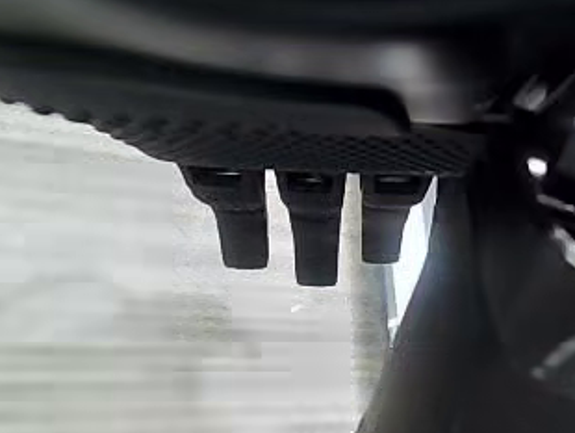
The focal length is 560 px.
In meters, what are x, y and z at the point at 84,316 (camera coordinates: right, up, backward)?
(-0.191, -0.098, -0.571)

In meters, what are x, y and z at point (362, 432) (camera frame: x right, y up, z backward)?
(0.011, -0.032, -0.079)

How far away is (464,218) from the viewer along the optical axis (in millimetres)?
60

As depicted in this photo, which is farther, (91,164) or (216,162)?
(91,164)

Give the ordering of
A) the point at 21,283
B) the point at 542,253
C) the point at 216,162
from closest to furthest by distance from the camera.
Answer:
the point at 542,253, the point at 216,162, the point at 21,283

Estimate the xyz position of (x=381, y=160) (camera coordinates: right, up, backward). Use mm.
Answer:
(12, 7, -70)

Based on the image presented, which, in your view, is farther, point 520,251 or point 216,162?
point 216,162

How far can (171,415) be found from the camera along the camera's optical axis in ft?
1.785

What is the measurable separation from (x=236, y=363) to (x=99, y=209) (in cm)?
21.3

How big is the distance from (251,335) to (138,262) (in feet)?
0.446

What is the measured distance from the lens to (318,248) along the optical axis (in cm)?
18.2

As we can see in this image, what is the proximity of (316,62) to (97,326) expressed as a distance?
561mm

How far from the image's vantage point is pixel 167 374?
0.560 m

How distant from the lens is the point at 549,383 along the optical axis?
0.051 meters

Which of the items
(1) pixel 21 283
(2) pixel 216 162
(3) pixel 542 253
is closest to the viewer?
(3) pixel 542 253

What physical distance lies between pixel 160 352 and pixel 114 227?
0.139m

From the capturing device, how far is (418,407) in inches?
2.46

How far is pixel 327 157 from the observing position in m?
0.074

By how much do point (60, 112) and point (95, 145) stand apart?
61.2cm

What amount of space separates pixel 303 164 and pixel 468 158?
0.026 meters

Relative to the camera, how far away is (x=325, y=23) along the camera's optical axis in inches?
1.97

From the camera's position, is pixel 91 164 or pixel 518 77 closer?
pixel 518 77

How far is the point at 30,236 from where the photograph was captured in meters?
0.597
